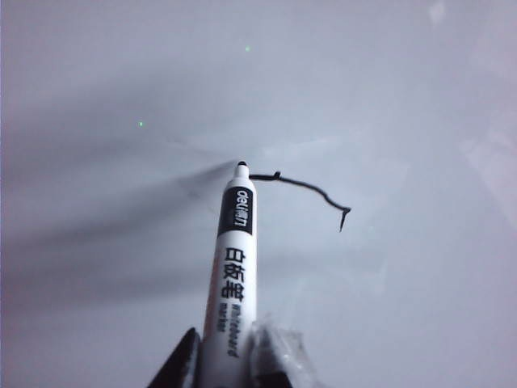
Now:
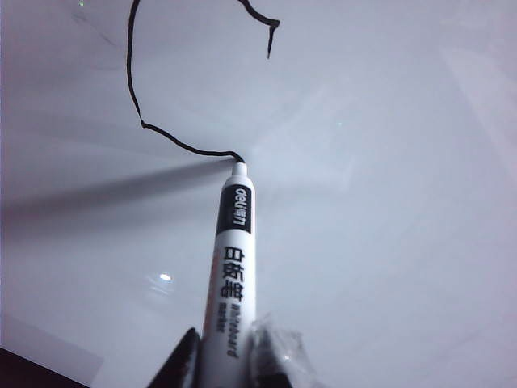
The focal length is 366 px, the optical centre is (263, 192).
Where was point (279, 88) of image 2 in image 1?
[348, 252]
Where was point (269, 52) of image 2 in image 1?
[340, 227]
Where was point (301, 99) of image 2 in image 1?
[366, 261]
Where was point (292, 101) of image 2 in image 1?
[358, 262]
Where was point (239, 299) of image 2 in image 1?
on the gripper
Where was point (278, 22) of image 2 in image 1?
[349, 208]
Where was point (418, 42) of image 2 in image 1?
[462, 229]
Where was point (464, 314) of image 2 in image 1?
out of view
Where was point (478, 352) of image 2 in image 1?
out of view
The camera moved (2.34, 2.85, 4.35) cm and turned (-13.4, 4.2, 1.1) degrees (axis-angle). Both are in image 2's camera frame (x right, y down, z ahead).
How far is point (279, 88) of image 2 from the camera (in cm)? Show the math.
Same point in image 1: (348, 252)
Lens distortion: small
Without the rotation = (348, 252) rotated by (13.4, -4.2, -1.1) degrees = (320, 164)
Disparity in y = 164 - 88 = 76 px
Pixels from centre = 164 - 192 = -28 px
Depth = (focal length × move down - pixels from centre × move ahead) / disparity = (366 × 2.85 - (-28) × 4.35) / 76 = (1043.1 - (-121.8)) / 76 = 1164.9 / 76 = 15.3 cm
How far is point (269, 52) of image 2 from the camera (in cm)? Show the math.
Same point in image 1: (340, 227)
Lens distortion: small
Without the rotation = (340, 227) rotated by (13.4, -4.2, -1.1) degrees = (312, 140)
Disparity in y = 140 - 52 = 88 px
Pixels from centre = 140 - 192 = -52 px
Depth = (focal length × move down - pixels from centre × move ahead) / disparity = (366 × 2.85 - (-52) × 4.35) / 88 = (1043.1 - (-226.2)) / 88 = 1269.3 / 88 = 14.4 cm
